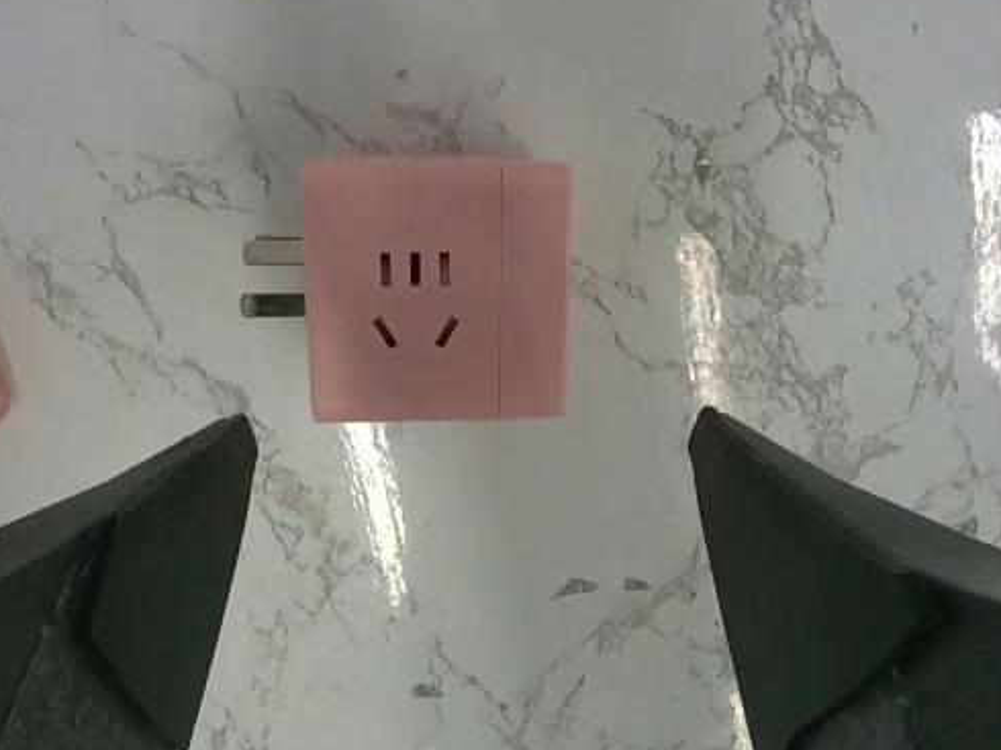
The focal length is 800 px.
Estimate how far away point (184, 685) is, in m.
0.114
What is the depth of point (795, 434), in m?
0.255
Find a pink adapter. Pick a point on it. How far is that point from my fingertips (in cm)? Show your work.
Where the fingertips would meet: at (470, 434), depth ≈ 14.9 cm
Pink adapter: at (434, 309), depth ≈ 17.7 cm
Forward = object depth - fingertip depth = 17.7 - 14.9 = 2.8 cm
Right of the fingertips ≈ -0.8 cm
Down from the fingertips ≈ -2.4 cm
Total distance = √(forward² + right² + down²) = √(2.8² + (-0.8)² + (-2.4)²) = 3.8 cm
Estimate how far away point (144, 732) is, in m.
0.100
